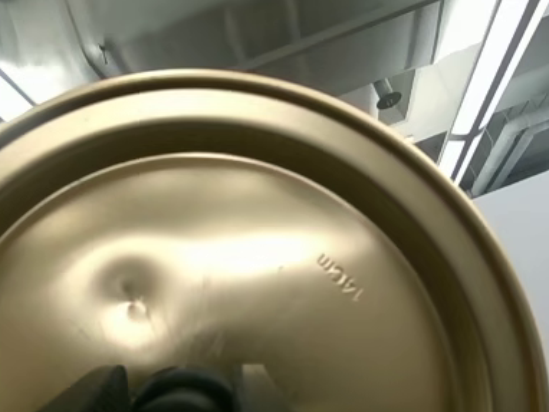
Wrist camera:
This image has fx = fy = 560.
**Question:** I'd like the distance from the camera to the point at column 43, row 72. Round it. Reply in plain English.
**Answer:** Maybe 214 centimetres.

**Question:** At what distance from the camera does the point at column 546, row 81 appear? Round it. Reply in plain English.
**Answer:** 440 centimetres from the camera.

**Question:** Is the point at column 528, row 58 nearer to the point the photo was taken from than the point at column 433, row 94?
**Answer:** No.

**Question:** What is the depth value of the point at column 519, row 167? Round it. Reply in plain English.
**Answer:** Maybe 538 centimetres.

**Question:** What is the depth value of the point at column 493, row 71? Round it. Reply in plain English.
**Answer:** Depth: 273 centimetres.

**Question:** The point at column 324, row 26 is how far from the camera? Round it. Reply in plain English.
**Answer:** Estimated at 227 centimetres.

**Question:** Distance, the point at column 324, row 26 to the point at column 519, row 167? Round it. Reply in plain English.
**Answer:** About 377 centimetres apart.

